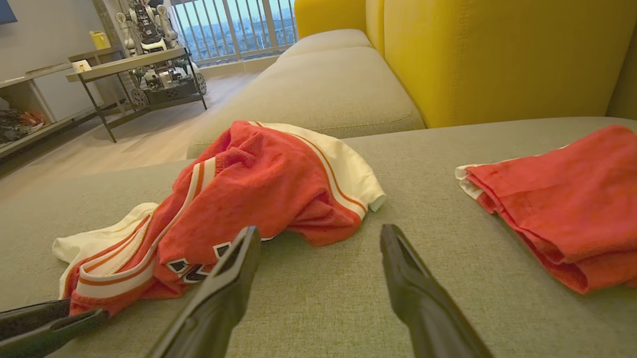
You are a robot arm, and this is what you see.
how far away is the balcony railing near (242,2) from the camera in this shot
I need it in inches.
144.2 inches
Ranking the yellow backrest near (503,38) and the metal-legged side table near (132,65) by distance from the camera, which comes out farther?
the metal-legged side table
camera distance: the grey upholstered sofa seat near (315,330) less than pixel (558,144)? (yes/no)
yes
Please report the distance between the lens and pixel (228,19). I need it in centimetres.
375.0 centimetres
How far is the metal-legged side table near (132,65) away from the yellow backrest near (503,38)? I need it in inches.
82.3 inches
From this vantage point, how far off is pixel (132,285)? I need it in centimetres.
20.5 centimetres
